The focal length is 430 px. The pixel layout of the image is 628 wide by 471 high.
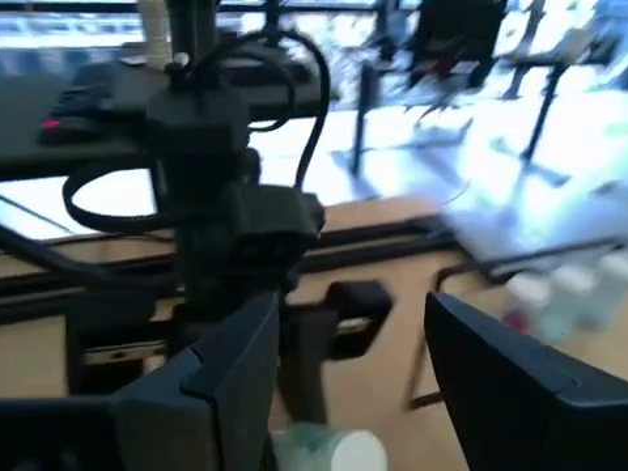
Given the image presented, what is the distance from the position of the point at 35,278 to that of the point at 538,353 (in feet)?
2.076

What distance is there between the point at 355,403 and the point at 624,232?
2.602 meters

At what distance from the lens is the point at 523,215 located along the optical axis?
250.6cm

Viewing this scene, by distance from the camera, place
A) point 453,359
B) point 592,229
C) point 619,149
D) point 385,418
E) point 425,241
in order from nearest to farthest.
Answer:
point 453,359 → point 385,418 → point 425,241 → point 592,229 → point 619,149

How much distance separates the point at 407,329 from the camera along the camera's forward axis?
1.758ft

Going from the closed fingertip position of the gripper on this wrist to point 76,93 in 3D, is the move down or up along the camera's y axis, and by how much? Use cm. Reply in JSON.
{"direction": "up", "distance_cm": 34.2}

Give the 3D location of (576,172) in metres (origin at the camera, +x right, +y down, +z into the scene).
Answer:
(1.885, -0.456, 3.003)

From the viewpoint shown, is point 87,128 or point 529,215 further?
point 529,215

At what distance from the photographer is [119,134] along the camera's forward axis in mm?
849

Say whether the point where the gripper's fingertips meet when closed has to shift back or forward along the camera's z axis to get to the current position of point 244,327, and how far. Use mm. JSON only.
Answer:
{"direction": "back", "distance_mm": 26}

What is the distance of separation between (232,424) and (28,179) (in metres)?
0.894

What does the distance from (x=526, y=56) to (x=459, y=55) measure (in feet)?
1.777

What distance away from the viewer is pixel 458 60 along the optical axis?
2.436 meters

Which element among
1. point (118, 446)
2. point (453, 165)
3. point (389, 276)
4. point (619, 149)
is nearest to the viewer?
point (118, 446)

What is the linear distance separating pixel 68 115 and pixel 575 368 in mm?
992

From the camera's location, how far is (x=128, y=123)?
0.882 meters

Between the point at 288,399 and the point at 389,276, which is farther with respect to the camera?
the point at 389,276

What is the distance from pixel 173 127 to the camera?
250 millimetres

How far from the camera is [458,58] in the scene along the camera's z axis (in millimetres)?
2431

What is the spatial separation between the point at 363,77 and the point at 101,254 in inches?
88.44

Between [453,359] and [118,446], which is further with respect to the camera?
[453,359]

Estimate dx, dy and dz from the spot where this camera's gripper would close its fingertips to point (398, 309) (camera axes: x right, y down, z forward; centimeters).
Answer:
(10.1, 8.0, 45.6)

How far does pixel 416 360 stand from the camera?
1.620 ft

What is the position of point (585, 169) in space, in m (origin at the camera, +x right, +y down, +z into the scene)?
(1.980, -0.482, 3.047)

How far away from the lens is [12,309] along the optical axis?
517 mm

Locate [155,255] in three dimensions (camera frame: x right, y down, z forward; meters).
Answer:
(-0.228, 0.029, 0.611)

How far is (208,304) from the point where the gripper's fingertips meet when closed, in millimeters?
132
